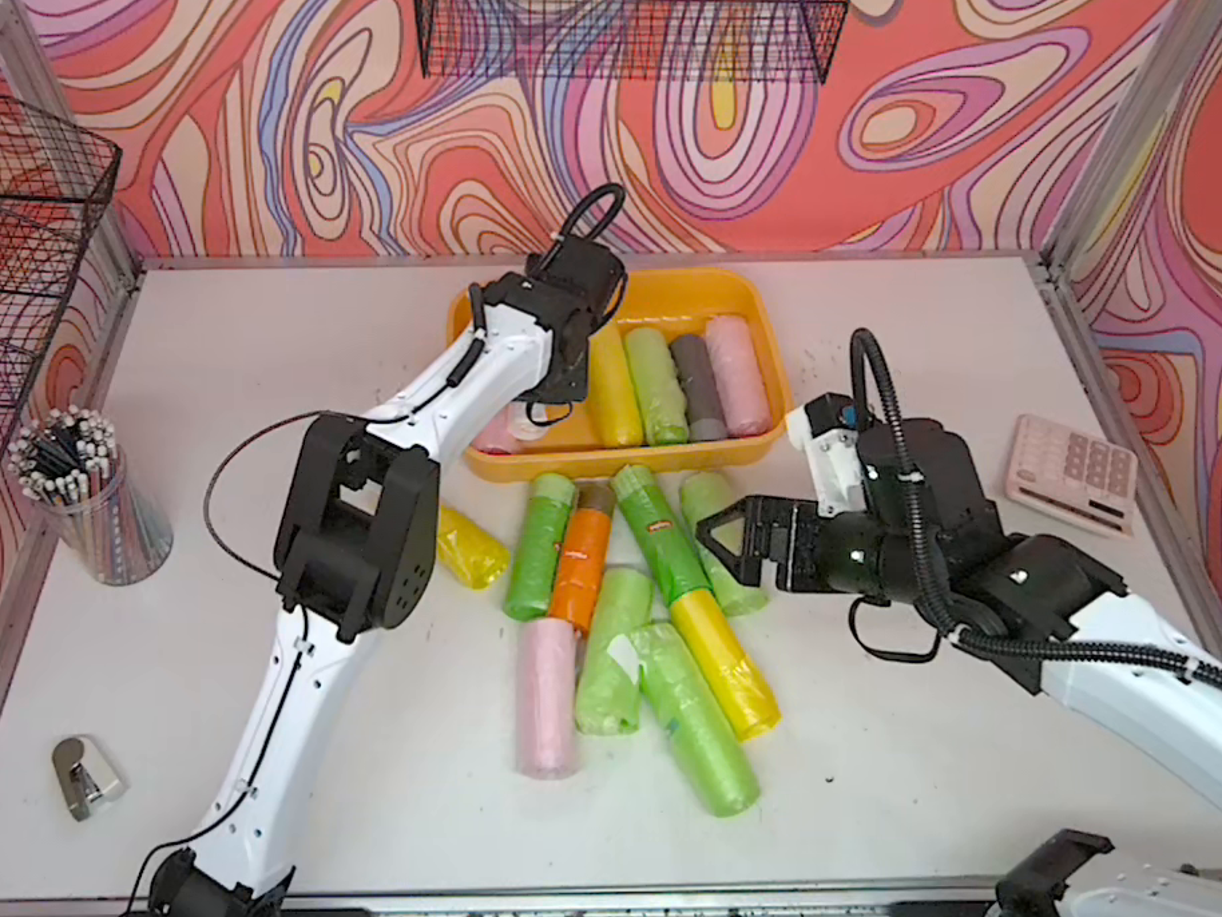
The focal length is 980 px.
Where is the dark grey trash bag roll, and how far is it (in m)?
(702, 405), 1.041 m
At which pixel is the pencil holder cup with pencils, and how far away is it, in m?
(67, 460), 0.872 m
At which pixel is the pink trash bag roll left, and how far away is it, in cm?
(548, 650), 86.8 cm
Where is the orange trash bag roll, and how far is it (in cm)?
(574, 598), 91.8 cm
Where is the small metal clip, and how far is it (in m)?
(78, 763), 0.820 m
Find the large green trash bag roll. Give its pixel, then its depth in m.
(709, 754), 0.814 m
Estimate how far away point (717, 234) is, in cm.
124.9
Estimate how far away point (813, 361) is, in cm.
112.6
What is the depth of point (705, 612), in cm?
90.0
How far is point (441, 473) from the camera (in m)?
0.621
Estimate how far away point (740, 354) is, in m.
1.081
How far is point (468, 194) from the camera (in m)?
1.185
